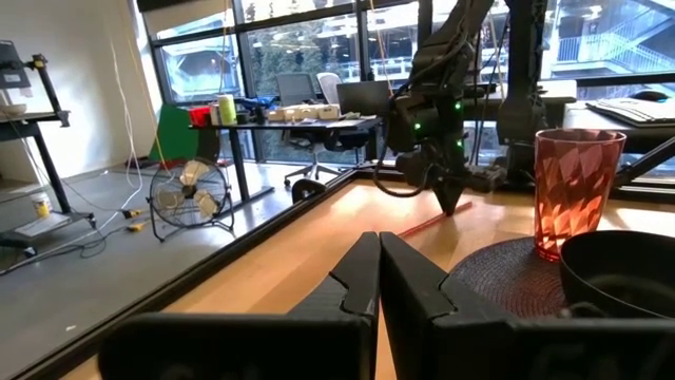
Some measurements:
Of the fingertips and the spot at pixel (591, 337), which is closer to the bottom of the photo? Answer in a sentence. The spot at pixel (591, 337) is nearer the bottom of the photo than the fingertips.
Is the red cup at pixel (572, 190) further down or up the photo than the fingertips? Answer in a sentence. The red cup at pixel (572, 190) is further up in the photo.
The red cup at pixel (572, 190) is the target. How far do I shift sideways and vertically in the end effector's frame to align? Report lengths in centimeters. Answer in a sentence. The alignment correction needed for the red cup at pixel (572, 190) in gripper coordinates is 27.1 centimeters to the right and 8.3 centimeters down.
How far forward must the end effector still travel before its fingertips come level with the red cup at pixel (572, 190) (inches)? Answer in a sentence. The along-axis distance from the fingertips to the red cup at pixel (572, 190) works out to 11.6 inches.
